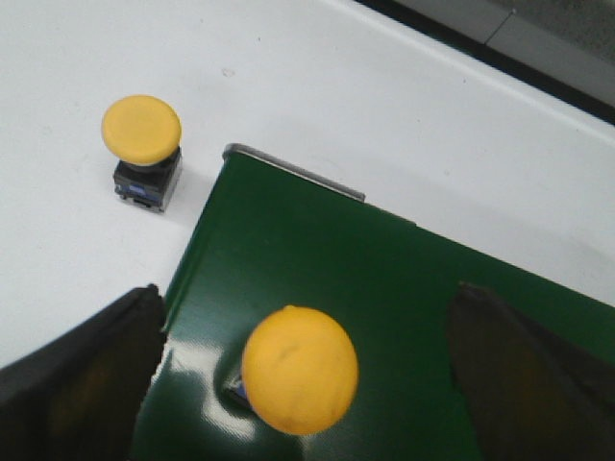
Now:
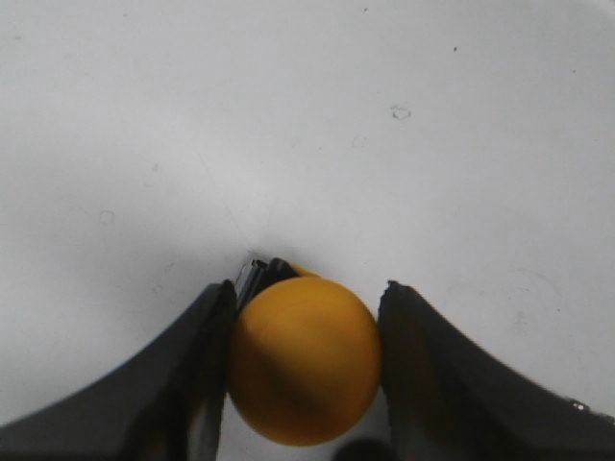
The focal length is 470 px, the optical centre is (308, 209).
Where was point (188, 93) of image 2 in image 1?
[98, 66]
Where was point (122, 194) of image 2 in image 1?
[58, 118]
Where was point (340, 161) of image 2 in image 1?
[193, 99]
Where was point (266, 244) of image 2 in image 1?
hidden
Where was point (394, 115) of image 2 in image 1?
[224, 74]
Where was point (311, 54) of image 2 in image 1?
[172, 45]
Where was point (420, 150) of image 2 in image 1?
[243, 93]
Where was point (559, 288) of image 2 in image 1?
[340, 166]
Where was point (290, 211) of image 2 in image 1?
hidden
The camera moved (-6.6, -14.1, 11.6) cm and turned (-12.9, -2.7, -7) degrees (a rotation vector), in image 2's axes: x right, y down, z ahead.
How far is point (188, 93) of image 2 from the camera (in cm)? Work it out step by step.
Same point in image 1: (98, 66)
Lens distortion: small
Corrected for the turn = (98, 66) rotated by (12.9, 2.7, 7) degrees = (130, -82)
Shift in y = -82 - 93 = -175 px
Pixels from centre = -82 - 209 = -291 px
Depth = (focal length * move down - pixels from centre * move ahead) / shift = (470 * (-14.1) - (-291) * 11.6) / (-175) = (-6627 - (-3375.6)) / (-175) = -3251.4 / (-175) = 18.6 cm
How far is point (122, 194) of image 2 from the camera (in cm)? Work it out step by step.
Same point in image 1: (58, 118)
Lens distortion: small
Corrected for the turn = (58, 118) rotated by (12.9, 2.7, 7) degrees = (87, -26)
Shift in y = -26 - 194 = -220 px
Pixels from centre = -26 - 209 = -235 px
Depth = (focal length * move down - pixels from centre * move ahead) / shift = (470 * (-14.1) - (-235) * 11.6) / (-220) = (-6627 - (-2726)) / (-220) = -3901 / (-220) = 17.7 cm
